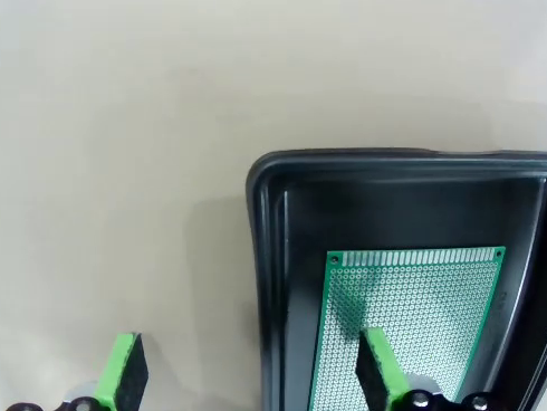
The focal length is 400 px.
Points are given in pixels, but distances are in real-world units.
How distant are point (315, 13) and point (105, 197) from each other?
9.5 centimetres

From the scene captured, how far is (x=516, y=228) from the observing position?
15.1cm

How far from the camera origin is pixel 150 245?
141 millimetres

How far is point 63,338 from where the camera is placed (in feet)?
0.495

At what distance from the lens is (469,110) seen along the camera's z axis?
135mm

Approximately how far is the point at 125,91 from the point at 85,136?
0.021 metres

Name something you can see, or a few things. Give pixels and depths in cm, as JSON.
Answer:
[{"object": "thin green rectangular board", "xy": [441, 312], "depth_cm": 16.1}]

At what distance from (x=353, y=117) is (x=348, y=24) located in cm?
3.2

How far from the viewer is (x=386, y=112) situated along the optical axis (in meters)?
0.133

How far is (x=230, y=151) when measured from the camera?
0.132m

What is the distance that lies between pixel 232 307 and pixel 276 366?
3.6cm

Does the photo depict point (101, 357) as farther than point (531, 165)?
Yes

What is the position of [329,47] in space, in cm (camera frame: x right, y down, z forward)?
(1.9, -5.2, 12.4)

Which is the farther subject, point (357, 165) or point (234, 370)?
point (234, 370)

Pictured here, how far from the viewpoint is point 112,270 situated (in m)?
0.143

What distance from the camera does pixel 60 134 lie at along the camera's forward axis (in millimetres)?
125

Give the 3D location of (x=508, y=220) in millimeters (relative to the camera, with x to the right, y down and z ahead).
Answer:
(99, 6, 149)

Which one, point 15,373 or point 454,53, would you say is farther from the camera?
point 15,373
